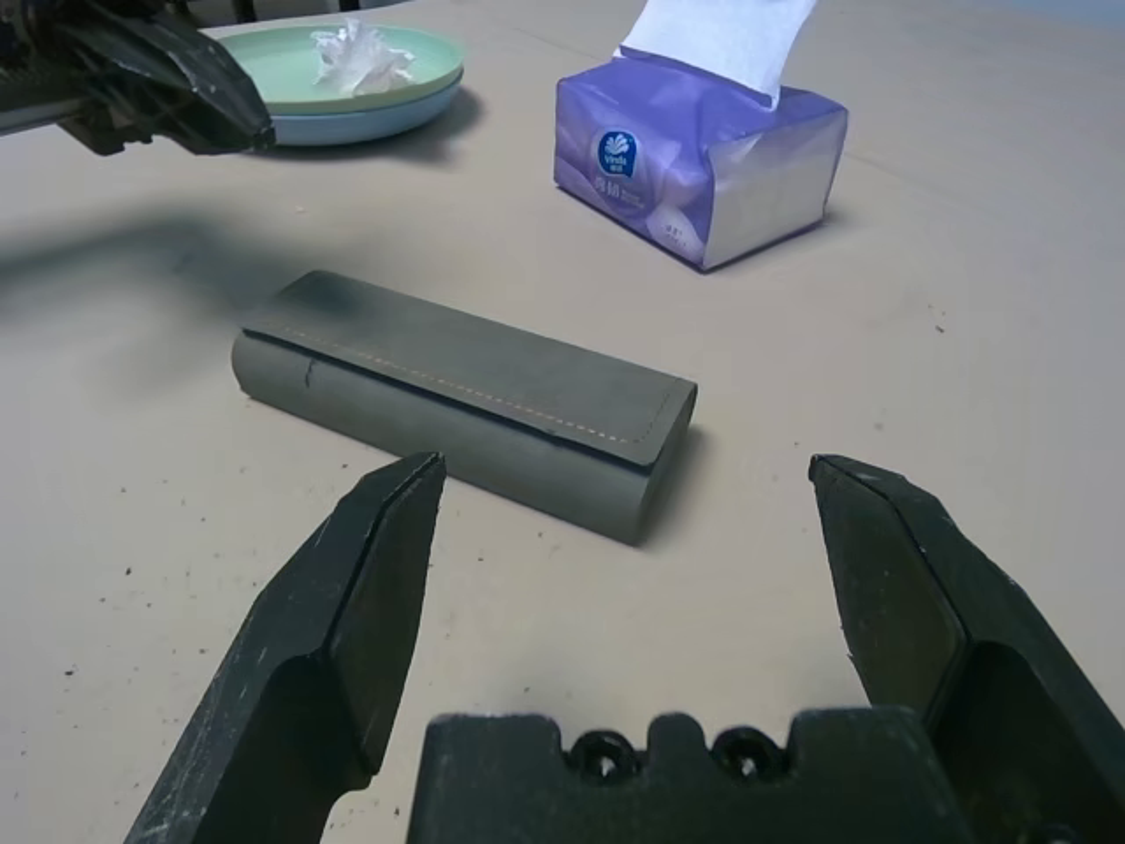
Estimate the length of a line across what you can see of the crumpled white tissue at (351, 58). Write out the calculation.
Actual size ≈ 4.9 cm
Edge pixels: (321, 62), (407, 52)
Apparent size = √((407 - 321)² + (62 - 52)²) = 87 px
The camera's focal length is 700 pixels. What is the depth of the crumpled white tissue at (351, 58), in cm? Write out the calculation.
Distance from the camera = focal length × actual size / apparent size = 700 × 4.9 / 87 = 39.4 cm
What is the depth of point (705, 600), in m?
0.193
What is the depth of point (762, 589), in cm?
19.7
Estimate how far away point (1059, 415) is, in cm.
26.4
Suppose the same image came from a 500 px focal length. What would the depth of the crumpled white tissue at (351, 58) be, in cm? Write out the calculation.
Distance from the camera = focal length × actual size / apparent size = 500 × 4.9 / 87 = 28.2 cm
